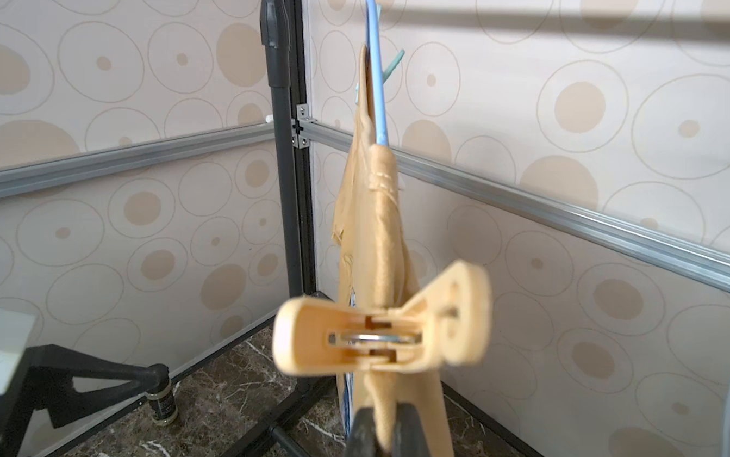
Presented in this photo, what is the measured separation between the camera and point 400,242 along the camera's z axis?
108 mm

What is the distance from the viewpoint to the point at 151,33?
0.581 m

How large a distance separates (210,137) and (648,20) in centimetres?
65.7

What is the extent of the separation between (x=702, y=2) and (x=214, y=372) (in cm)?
90.9

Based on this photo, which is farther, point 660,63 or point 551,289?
point 551,289

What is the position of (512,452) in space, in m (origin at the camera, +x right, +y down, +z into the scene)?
(0.261, 0.366, 0.638)

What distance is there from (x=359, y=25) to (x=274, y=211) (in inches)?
17.06

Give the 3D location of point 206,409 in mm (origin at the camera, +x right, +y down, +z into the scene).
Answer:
(-292, 312, 706)

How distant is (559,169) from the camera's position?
1.560 ft

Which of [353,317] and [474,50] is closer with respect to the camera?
[353,317]

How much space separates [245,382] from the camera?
754 millimetres

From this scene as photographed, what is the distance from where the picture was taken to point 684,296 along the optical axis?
1.397 feet

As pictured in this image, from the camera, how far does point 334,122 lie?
0.761 meters

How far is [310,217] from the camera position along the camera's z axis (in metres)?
0.921

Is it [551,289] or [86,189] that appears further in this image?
[86,189]

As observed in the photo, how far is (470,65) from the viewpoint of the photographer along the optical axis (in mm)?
514

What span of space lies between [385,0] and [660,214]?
485 millimetres
